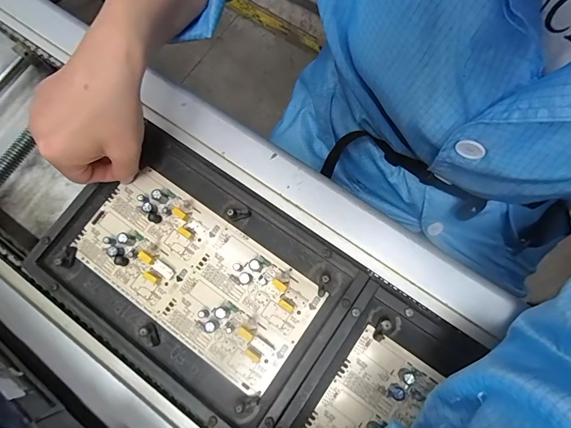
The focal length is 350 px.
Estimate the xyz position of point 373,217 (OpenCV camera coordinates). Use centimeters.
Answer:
(7.6, 0.3, 30.2)

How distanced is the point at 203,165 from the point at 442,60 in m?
0.21

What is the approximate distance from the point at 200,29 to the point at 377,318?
308mm

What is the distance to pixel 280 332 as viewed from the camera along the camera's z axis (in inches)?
11.64

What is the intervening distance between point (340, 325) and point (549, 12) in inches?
9.69

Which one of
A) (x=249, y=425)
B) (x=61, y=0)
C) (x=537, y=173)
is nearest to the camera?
(x=537, y=173)

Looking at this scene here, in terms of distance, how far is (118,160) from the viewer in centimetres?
27.7

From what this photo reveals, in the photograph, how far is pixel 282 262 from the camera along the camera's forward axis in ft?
1.01

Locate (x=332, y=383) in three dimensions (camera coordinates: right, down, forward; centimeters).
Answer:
(3.8, 13.8, 28.5)

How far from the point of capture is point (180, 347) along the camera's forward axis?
0.30 metres

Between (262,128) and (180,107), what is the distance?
34.06 inches

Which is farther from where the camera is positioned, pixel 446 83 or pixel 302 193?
pixel 302 193

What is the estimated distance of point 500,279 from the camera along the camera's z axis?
50.9 cm

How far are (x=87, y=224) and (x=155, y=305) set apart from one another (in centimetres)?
10.1

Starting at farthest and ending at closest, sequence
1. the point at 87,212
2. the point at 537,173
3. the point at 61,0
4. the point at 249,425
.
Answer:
the point at 61,0 → the point at 87,212 → the point at 249,425 → the point at 537,173

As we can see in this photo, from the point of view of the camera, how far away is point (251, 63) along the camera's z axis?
1285 mm

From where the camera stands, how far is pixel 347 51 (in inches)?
11.41

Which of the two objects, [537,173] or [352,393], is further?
[352,393]

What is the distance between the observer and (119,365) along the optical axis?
0.29 metres

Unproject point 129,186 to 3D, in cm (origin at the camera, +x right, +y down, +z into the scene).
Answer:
(-14.8, -2.6, 33.2)

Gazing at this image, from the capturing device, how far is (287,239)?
1.032 feet

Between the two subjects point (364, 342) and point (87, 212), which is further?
point (87, 212)

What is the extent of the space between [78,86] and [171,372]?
0.23m
